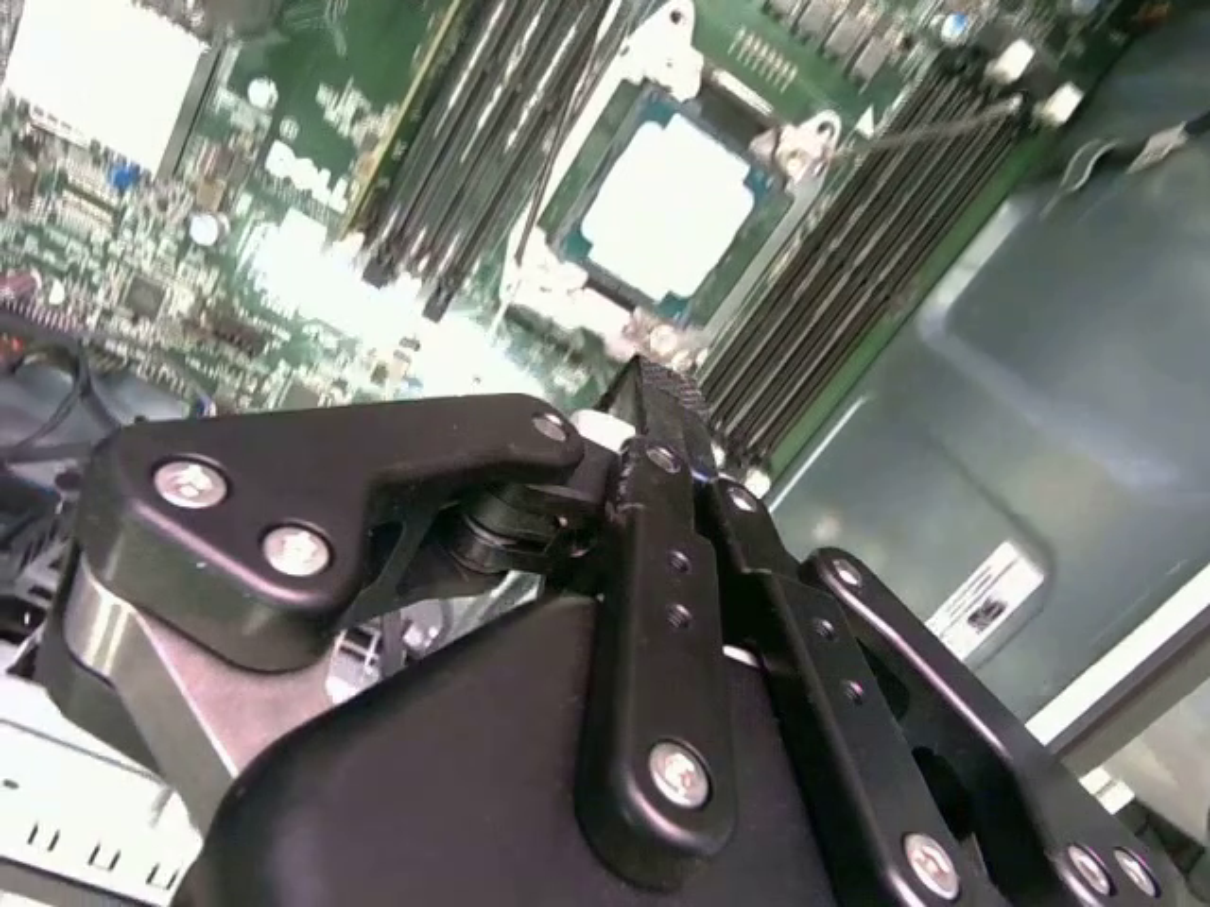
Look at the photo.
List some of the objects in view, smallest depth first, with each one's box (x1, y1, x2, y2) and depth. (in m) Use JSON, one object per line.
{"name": "green circuit board", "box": [0, 0, 942, 412], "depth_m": 0.245}
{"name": "black memory slot", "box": [717, 87, 974, 435], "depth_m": 0.247}
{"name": "black memory slot", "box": [728, 100, 977, 431], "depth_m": 0.252}
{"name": "black memory slot", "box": [705, 83, 957, 421], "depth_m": 0.255}
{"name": "black memory slot", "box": [747, 125, 1015, 457], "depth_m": 0.272}

